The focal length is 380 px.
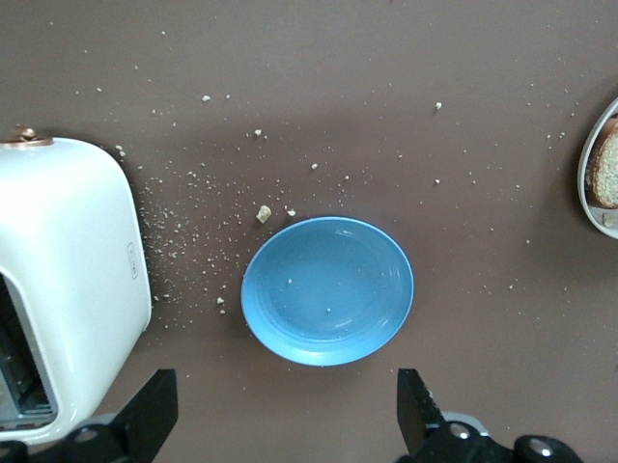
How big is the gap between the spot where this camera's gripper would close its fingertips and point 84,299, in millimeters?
202

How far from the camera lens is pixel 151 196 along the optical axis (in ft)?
1.28

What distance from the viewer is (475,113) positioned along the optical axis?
0.39 m

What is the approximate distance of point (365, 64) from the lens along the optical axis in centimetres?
35.9

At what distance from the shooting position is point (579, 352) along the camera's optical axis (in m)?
0.53

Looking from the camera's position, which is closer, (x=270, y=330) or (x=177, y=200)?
(x=177, y=200)

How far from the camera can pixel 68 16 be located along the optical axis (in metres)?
0.32

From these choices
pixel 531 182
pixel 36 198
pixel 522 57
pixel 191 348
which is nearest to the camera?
pixel 36 198

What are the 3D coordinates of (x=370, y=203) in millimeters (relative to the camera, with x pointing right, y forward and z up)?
(64, 414, 36)

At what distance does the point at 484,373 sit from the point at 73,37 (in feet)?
2.04

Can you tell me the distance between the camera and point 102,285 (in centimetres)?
31.0

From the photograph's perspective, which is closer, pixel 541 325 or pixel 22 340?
pixel 22 340

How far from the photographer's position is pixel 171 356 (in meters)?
0.47

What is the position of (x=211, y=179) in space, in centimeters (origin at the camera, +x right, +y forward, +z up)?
(-10.5, 39.0, 5.8)

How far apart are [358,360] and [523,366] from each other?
0.24 meters

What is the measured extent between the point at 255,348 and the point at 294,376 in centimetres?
7.1

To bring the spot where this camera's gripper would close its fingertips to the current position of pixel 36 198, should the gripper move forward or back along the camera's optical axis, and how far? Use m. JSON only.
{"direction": "forward", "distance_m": 0.084}

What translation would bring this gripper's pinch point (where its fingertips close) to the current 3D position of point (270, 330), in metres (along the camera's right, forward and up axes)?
(-0.040, 0.290, -0.053)

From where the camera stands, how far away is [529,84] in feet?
1.24

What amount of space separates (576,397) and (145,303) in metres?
0.63

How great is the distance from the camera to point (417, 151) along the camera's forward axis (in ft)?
1.30

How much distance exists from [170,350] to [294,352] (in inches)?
6.20

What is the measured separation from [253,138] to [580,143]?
0.36 m

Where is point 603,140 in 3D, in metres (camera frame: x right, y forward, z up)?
(0.299, 0.381, 0.098)

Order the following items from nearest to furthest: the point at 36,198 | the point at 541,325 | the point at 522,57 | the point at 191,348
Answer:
the point at 36,198, the point at 522,57, the point at 191,348, the point at 541,325

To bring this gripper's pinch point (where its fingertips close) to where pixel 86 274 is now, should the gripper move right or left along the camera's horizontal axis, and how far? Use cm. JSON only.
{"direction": "left", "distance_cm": 16.4}
